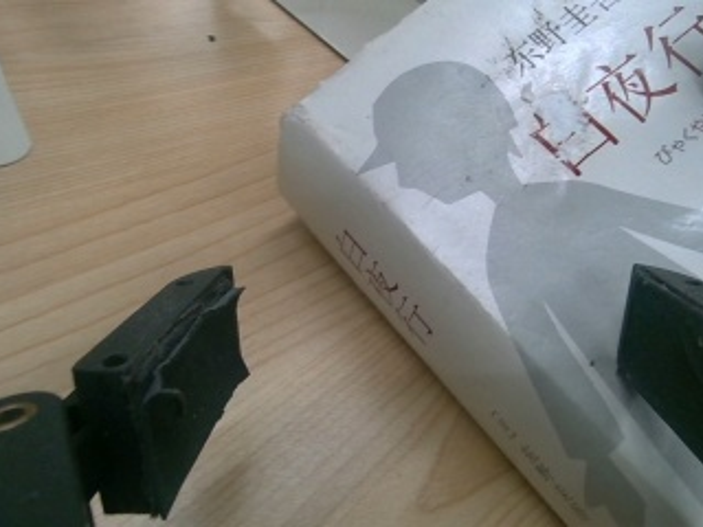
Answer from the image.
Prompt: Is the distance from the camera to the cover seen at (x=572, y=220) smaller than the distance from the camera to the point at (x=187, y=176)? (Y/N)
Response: Y

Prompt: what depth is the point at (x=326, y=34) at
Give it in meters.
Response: About 0.253 m from the camera.

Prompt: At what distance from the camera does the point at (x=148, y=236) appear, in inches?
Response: 6.3 in.

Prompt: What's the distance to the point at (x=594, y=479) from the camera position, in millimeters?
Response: Estimated at 92 mm.

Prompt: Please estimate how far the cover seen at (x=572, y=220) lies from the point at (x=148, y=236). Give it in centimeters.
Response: Looks like 12.9 cm.

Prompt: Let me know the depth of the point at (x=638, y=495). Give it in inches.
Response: 3.4 in.

